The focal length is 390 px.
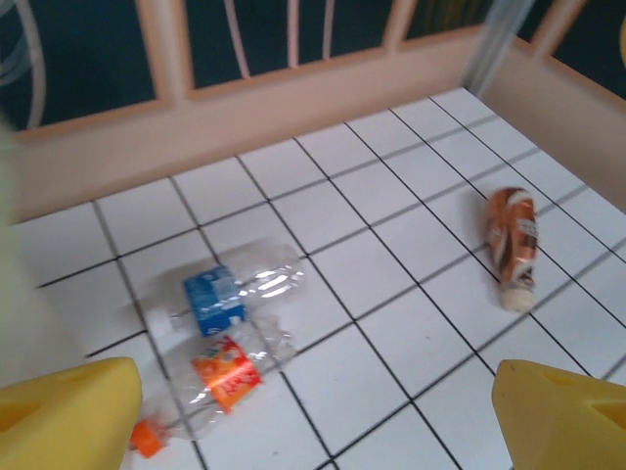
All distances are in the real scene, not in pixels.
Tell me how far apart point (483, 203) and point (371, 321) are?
279 millimetres

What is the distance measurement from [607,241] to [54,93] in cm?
73.4

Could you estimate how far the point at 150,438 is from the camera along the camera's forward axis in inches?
12.50

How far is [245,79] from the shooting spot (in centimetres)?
49.6

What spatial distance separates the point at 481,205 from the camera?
0.575 m

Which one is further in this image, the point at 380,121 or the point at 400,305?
the point at 380,121

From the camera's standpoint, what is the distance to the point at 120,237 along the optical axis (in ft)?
1.510

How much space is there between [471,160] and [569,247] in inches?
7.74

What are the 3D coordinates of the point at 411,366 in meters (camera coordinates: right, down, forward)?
(0.107, 0.139, 0.413)

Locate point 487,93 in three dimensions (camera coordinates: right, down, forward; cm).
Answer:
(36.2, -29.4, 78.7)

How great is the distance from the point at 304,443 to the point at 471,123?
0.602 m

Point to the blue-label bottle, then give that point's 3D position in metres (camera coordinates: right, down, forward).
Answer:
(220, 296), at (-0.086, 0.056, 0.366)

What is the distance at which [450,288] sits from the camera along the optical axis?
48.0cm

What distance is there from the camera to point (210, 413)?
330mm

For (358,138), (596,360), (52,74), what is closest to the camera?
(52,74)

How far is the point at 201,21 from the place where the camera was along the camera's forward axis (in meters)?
0.412

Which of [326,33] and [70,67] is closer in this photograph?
[70,67]

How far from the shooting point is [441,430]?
0.379 m
